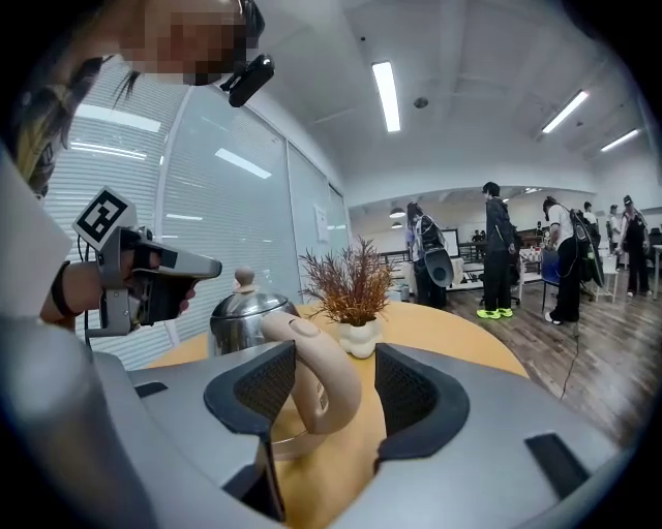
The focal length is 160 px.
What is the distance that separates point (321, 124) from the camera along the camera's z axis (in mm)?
2321

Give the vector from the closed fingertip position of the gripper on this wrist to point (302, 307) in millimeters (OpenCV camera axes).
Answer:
(-163, 184, 765)

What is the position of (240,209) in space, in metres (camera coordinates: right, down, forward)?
(-0.607, -0.378, 0.914)

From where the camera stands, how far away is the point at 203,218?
0.680 meters

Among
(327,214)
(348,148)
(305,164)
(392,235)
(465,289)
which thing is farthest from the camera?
(392,235)

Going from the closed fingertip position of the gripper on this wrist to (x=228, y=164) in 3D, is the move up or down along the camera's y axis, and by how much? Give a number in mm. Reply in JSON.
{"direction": "up", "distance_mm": 720}

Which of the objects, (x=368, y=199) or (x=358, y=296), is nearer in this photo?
(x=358, y=296)

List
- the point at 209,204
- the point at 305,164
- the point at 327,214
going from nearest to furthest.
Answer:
1. the point at 209,204
2. the point at 305,164
3. the point at 327,214

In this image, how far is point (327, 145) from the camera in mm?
2563

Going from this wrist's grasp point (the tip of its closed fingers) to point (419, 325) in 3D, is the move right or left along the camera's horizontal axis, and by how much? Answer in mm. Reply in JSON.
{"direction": "right", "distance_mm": 265}

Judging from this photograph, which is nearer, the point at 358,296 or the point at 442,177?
the point at 358,296

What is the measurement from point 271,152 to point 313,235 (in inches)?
39.12

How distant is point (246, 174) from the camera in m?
0.958

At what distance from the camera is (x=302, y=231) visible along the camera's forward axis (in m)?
1.616

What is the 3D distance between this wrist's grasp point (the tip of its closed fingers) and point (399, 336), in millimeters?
362

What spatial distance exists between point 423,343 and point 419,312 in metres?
0.194

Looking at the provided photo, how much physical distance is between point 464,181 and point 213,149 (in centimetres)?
405.8

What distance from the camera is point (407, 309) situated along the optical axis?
0.550 m

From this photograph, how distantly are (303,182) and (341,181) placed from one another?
1.794 metres

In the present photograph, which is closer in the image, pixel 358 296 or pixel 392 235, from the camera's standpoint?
pixel 358 296

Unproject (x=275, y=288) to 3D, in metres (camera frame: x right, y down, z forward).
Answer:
(-0.442, 0.177, 1.173)

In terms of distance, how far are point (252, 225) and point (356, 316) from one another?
100.1 cm

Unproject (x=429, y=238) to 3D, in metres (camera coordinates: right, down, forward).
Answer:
(1.113, -0.320, 1.602)

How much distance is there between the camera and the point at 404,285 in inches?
116.35

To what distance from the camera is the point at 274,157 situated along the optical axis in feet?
4.062

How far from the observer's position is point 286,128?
4.567 feet

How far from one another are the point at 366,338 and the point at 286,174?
1621mm
